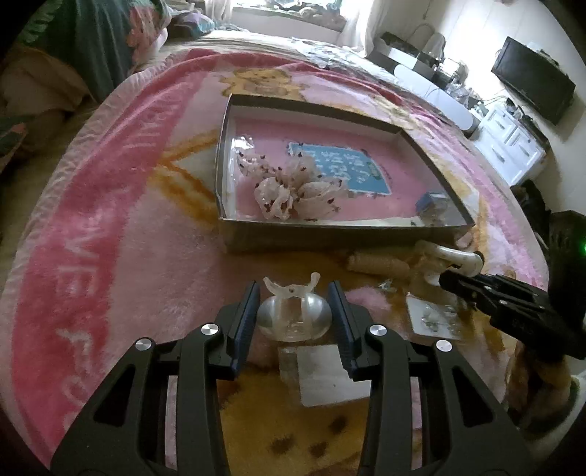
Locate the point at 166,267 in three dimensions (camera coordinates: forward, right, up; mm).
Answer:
(146, -92, -25)

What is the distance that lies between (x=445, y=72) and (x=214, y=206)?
8.536 feet

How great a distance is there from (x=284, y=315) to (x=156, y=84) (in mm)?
455

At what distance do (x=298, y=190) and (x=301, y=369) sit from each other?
0.135 metres

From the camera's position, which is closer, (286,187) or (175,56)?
(286,187)

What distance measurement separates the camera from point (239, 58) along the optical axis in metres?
0.443

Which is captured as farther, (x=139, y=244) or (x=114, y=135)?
(x=114, y=135)

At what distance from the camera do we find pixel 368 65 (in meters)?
1.080

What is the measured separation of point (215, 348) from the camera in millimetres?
71

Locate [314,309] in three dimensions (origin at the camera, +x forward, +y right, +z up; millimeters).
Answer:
(111, 11, -39)

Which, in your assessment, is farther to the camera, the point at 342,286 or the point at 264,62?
the point at 264,62

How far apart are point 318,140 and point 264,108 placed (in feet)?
0.295

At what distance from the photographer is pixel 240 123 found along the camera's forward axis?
275 mm

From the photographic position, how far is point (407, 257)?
194 mm

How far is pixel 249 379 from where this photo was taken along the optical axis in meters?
0.114

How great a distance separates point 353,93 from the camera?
508 mm

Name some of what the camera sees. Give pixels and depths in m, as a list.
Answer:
- dark shallow box [329,234]: 0.162 m
- earring card [432,315]: 0.155 m
- spotted organza bow [293,190]: 0.180 m
- white card [329,369]: 0.115 m

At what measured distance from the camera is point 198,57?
0.400 m
